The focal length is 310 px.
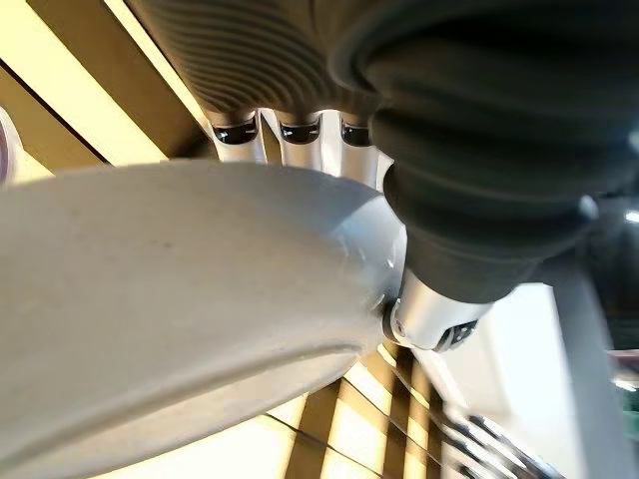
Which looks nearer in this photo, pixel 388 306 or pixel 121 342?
pixel 121 342

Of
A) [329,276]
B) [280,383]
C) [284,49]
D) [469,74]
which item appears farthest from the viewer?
[280,383]

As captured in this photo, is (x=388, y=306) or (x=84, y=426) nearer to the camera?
(x=84, y=426)

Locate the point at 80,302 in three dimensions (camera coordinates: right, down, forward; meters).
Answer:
(-0.057, 0.011, 0.073)

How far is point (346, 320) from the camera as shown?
0.113 metres

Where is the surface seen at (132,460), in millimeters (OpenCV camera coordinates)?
(-93, 97, 149)

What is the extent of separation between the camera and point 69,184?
0.070 m

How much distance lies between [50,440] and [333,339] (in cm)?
8.2

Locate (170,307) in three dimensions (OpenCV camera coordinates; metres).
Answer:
(-0.040, 0.013, 0.081)

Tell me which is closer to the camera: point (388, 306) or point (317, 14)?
point (317, 14)

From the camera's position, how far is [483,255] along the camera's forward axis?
2.87 inches

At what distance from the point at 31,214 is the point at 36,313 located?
2.2cm

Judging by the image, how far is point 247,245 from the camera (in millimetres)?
87

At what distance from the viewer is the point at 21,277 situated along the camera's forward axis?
6.9cm

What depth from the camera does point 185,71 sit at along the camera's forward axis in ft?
0.304

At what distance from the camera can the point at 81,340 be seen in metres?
0.074

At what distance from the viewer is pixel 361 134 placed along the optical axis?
0.141m

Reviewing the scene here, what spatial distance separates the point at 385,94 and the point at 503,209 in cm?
3.4

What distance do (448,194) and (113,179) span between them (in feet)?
0.250

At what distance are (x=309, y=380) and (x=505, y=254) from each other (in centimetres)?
14.0

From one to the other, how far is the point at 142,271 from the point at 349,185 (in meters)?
0.068

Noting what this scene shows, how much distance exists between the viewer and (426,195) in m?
0.070

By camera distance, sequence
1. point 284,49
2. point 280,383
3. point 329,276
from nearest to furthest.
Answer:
point 284,49, point 329,276, point 280,383
